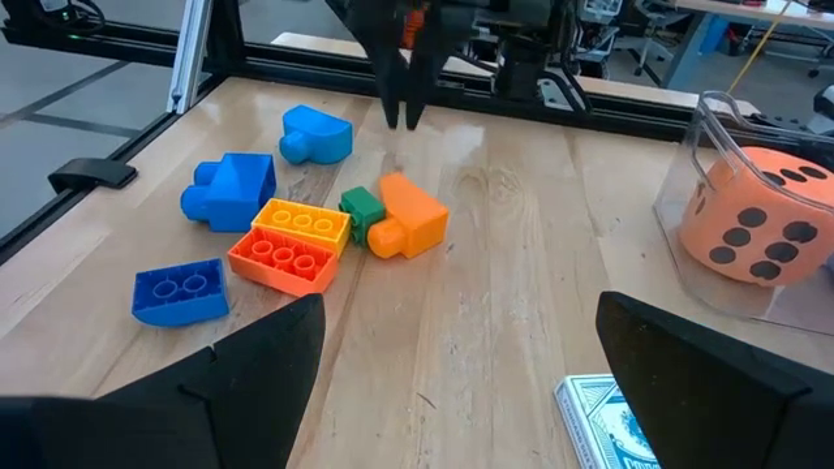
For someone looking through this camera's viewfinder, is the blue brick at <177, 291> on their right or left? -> Left.
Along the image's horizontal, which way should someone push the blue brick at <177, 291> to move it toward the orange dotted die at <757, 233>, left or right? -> Right.
